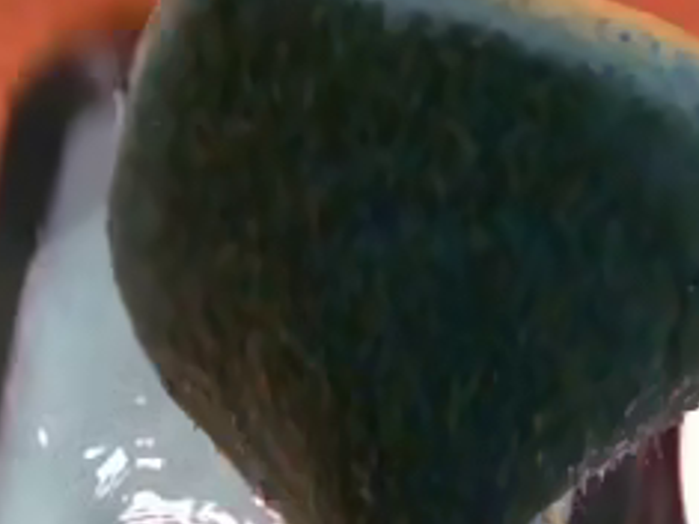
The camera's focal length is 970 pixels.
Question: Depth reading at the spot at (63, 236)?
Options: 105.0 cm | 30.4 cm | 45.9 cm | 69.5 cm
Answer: 30.4 cm

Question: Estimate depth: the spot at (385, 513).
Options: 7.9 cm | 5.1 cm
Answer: 7.9 cm

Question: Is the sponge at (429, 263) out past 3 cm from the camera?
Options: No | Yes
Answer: Yes

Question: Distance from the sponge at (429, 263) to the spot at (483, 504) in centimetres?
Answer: 2.1 cm

